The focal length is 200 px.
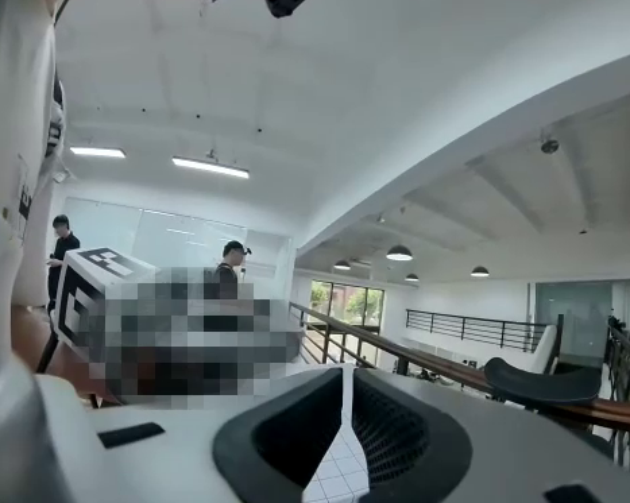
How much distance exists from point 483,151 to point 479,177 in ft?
9.845

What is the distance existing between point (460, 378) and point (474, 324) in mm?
6372

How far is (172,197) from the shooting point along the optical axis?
3.886 metres

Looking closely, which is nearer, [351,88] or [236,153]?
[351,88]

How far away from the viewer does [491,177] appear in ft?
9.311

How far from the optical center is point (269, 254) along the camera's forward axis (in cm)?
464.7

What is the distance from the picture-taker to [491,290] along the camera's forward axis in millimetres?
4726

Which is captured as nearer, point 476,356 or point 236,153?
point 236,153

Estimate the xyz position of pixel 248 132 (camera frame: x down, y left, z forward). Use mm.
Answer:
(-2036, 1172, 3316)

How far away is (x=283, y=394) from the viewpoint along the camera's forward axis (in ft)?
0.247

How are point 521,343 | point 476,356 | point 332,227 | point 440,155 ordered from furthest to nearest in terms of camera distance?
point 476,356 → point 521,343 → point 332,227 → point 440,155

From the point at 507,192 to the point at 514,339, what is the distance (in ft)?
13.798

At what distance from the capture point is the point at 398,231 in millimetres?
5747

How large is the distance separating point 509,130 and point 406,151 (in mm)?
735

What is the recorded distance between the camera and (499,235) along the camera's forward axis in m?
4.484

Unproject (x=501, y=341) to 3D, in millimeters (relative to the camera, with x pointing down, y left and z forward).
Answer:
(2556, -5333, 4081)

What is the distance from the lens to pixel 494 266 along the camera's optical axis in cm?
469.0
